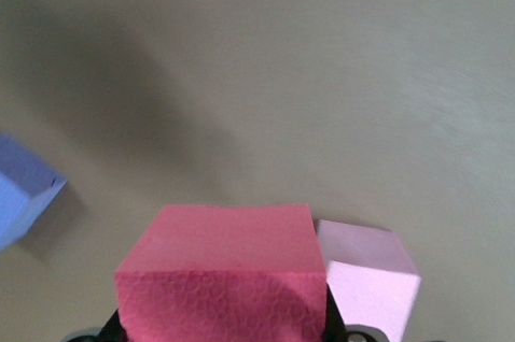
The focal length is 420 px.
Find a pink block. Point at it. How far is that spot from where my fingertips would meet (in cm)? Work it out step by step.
Where the fingertips would meet: pixel (231, 299), depth ≈ 16.4 cm
Pink block: pixel (221, 285), depth ≈ 11.1 cm
Forward = object depth − fingertip depth = 11.1 − 16.4 = -5.3 cm
Right of the fingertips ≈ 0.1 cm
Down from the fingertips ≈ -2.3 cm
Total distance = √(forward² + right² + down²) = √((-5.3)² + 0.1² + (-2.3)²) = 5.8 cm
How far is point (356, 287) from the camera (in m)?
0.274
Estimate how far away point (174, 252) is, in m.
0.123
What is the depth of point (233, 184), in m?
0.326
